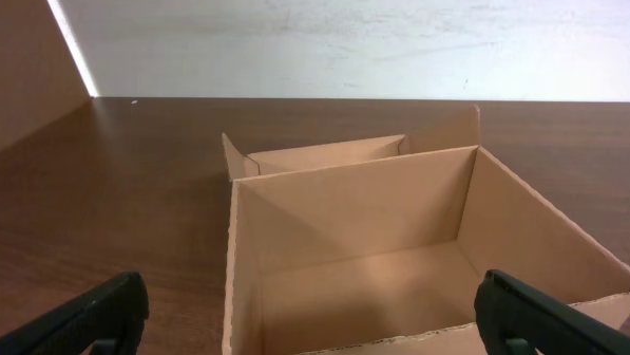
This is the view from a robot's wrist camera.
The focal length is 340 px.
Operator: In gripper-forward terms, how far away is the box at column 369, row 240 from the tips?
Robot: Roughly 16.7 cm.
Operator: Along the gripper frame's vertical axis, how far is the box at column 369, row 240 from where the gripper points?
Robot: Down by 11.5 cm.
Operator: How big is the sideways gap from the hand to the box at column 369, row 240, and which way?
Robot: Right by 4.5 cm.
